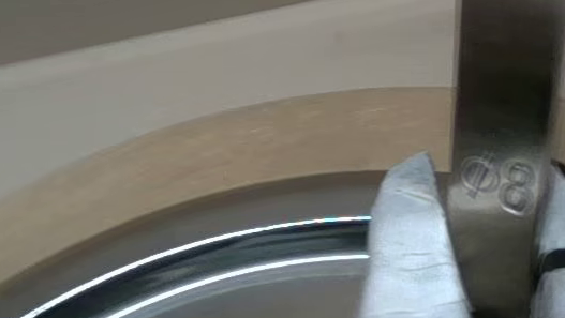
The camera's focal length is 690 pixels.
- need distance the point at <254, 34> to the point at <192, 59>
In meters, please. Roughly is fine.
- 0.02 m
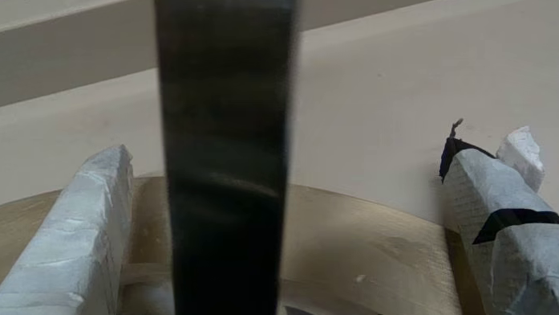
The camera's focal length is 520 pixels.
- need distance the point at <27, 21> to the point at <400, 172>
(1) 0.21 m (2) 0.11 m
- (2) 0.11 m
